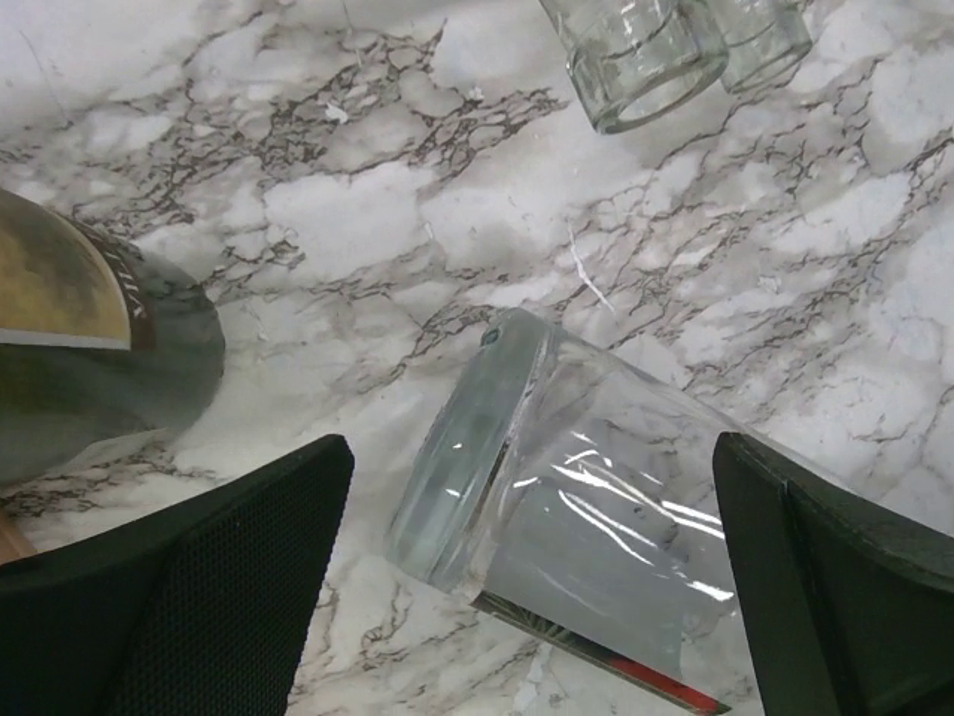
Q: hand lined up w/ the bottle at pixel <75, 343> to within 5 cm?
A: no
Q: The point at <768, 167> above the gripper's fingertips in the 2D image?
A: yes
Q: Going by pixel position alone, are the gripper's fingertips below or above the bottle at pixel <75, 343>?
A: below
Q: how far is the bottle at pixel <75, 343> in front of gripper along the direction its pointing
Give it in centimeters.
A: 0.9 cm
